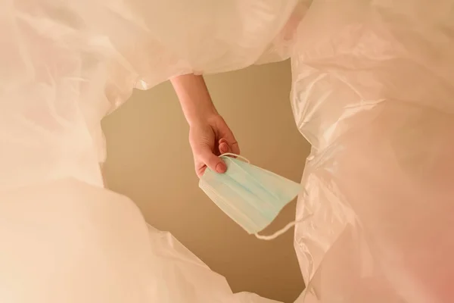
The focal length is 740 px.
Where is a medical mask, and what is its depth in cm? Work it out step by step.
Location: (249, 194)
Opposite edges: (204, 172), (298, 220)
Span in pixels = √((298 - 204)² + (220 - 172)²) = 106 px
True span ≈ 15.0 cm
Depth = focal length · true span / span in pixels = 740 · 15.0 / 106 = 104.7 cm
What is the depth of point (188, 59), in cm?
96.9
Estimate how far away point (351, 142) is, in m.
1.012
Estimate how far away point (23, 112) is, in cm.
92.1
